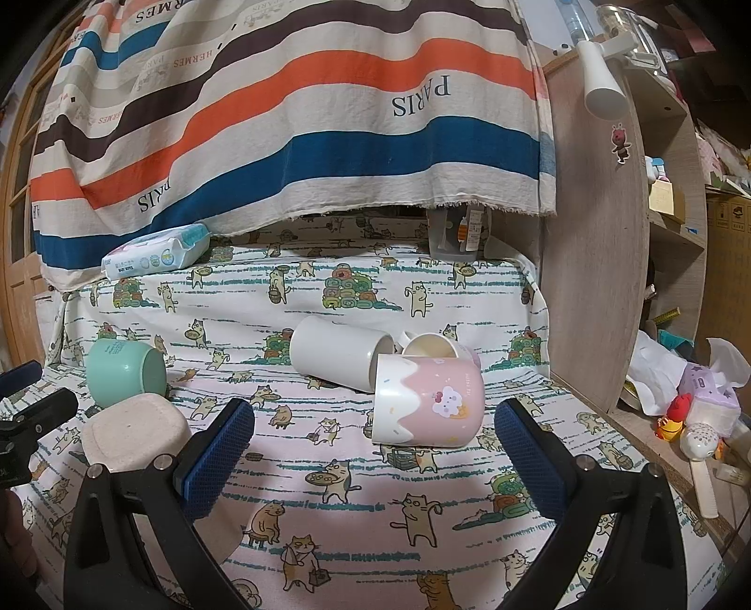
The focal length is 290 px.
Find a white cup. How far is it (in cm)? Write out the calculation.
Pixel: (340, 354)
Edge pixels: (332, 382), (348, 324)
Size in pixels = sqrt((348 - 332)^2 + (382 - 324)^2) = 60 px
Actual size: about 7.4 cm
Distance = focal length * actual size / size in pixels = 290 * 7.4 / 60 = 35.8 cm
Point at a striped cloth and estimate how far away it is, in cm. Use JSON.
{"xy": [233, 115], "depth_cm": 33.7}
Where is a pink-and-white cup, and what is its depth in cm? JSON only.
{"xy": [428, 401], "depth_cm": 21.6}
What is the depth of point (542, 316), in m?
0.403
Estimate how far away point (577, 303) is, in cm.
33.0
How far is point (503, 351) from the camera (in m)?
0.437
